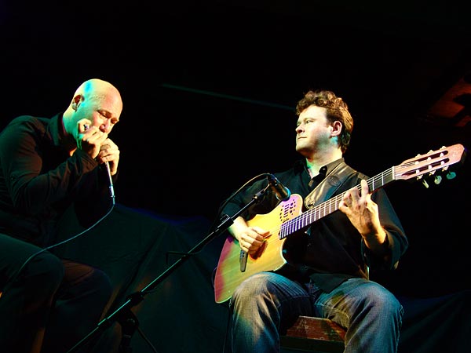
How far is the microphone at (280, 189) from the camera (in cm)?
268.2
